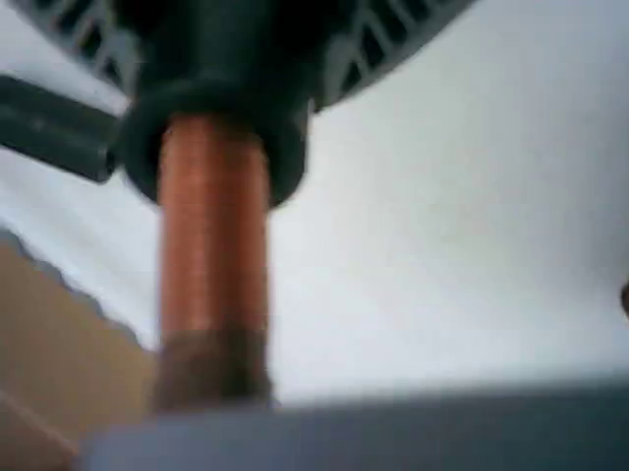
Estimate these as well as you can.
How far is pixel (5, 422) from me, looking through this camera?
Relative to the camera, pixel (5, 422) sits at a depth of 16.5 centimeters.
